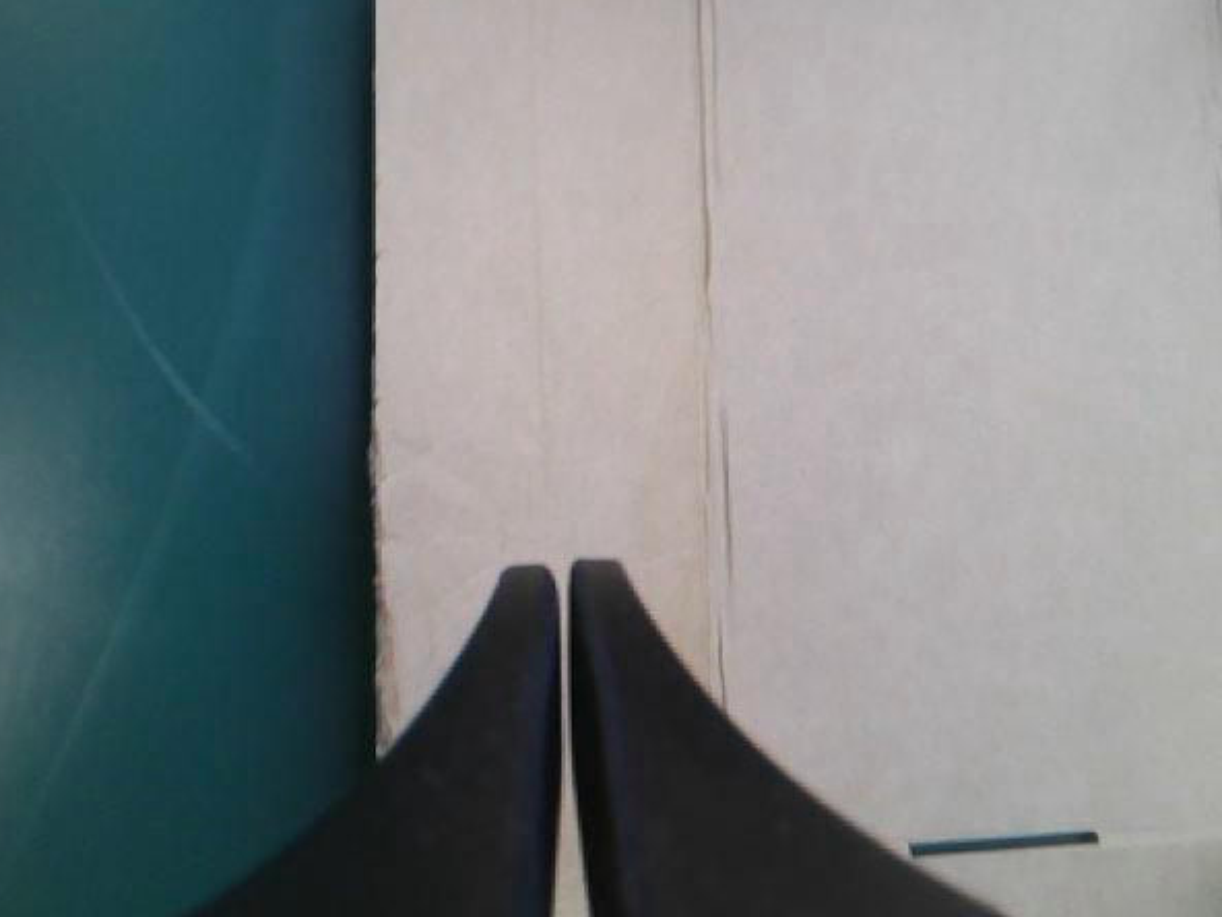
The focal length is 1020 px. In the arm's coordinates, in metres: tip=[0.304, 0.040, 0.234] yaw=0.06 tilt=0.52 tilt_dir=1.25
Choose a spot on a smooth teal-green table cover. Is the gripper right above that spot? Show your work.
Smooth teal-green table cover: pixel (110, 443)
Going straight down, the gripper lands at: (438, 558)
Gap right in the image ≈ -0.083 m
Gap up in the image ≈ 0.032 m
Image right, in the arm's axes = (cos(yaw), sin(yaw)) = (cos(0.06), sin(0.06)) = (0.998, 0.060)
Image up, in the arm's axes = (-sin(yaw), cos(yaw)) = (-0.060, 0.998)
Move = gap right · image right + gap up · image up = -0.083 · (0.998, 0.060) + 0.032 · (-0.060, 0.998) = (-0.085, 0.027) m
Goal = tip + move = (0.304, 0.040) + (-0.085, 0.027) = (0.219, 0.067) m
Length of the move = √((-0.085)² + 0.027²) = 0.089 m
Lined up (within 0.02 m)? 0.089 ≥ 0.02, so no
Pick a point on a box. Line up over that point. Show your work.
Box: pixel (892, 381)
Going straight down, the gripper lands at: (438, 558)
Gap right in the image ≈ 0.136 m
Gap up in the image ≈ 0.047 m
Image right, in the arm's axes = (cos(yaw), sin(yaw)) = (cos(0.06), sin(0.06)) = (0.998, 0.060)
Image up, in the arm's axes = (-sin(yaw), cos(yaw)) = (-0.060, 0.998)
Move = gap right · image right + gap up · image up = 0.136 · (0.998, 0.060) + 0.047 · (-0.060, 0.998) = (0.133, 0.055) m
Goal = tip + move = (0.304, 0.040) + (0.133, 0.055) = (0.437, 0.095) m
Length of the move = √(0.133² + 0.055²) = 0.144 m
Lined up before moving (within 0.02 m)? 0.144 ≥ 0.02, so no
